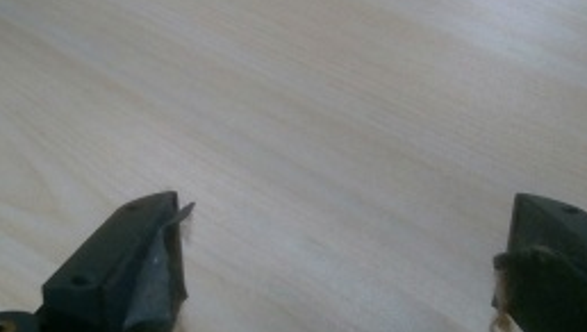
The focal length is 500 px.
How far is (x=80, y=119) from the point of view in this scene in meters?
0.167

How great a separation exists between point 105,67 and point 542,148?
151 millimetres

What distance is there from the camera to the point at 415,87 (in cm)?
17.0

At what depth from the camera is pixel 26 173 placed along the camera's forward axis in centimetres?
15.6

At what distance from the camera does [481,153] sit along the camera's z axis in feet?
0.509

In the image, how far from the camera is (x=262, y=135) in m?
0.161

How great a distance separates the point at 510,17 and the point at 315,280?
0.126 metres

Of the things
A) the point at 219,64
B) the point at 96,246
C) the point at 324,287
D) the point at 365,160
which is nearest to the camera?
the point at 96,246

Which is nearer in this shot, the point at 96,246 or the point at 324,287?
the point at 96,246

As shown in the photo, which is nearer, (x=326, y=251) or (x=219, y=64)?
(x=326, y=251)

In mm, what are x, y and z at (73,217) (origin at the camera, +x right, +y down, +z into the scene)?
(-66, 15, 148)

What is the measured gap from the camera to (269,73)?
0.175m

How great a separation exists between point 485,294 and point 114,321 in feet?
0.332

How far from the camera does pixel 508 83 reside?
0.170 m

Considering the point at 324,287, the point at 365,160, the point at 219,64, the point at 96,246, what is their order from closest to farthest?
the point at 96,246 → the point at 324,287 → the point at 365,160 → the point at 219,64

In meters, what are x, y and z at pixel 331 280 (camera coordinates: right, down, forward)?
(0.010, 0.032, 0.135)

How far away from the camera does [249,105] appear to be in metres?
0.168

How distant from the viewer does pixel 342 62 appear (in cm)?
17.7

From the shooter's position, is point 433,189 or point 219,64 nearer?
point 433,189

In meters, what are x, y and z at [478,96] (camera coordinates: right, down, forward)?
(0.062, -0.023, 0.167)

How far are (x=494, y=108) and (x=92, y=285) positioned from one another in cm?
14.1

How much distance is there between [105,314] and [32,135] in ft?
0.401

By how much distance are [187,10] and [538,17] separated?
133 millimetres
